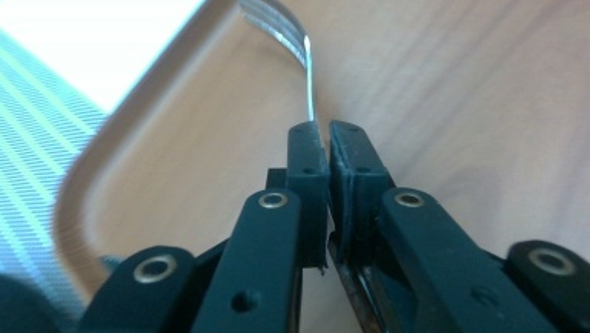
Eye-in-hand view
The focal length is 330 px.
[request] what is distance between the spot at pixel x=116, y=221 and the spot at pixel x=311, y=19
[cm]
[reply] 12.2 cm
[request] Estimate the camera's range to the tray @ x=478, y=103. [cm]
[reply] 11.1 cm
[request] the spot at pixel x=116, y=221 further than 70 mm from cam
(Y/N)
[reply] Y
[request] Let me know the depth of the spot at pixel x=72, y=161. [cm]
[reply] 15.0 cm
